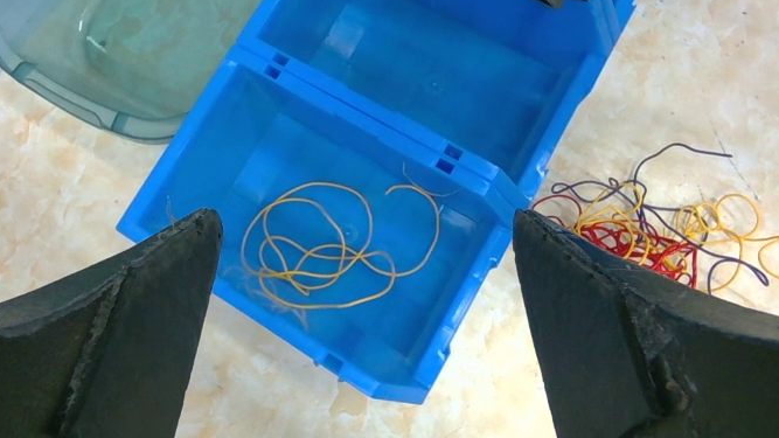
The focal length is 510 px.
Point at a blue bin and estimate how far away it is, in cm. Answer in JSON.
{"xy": [271, 137], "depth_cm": 45.4}
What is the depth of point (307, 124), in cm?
43.8
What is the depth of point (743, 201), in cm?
41.0
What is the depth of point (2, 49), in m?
0.408
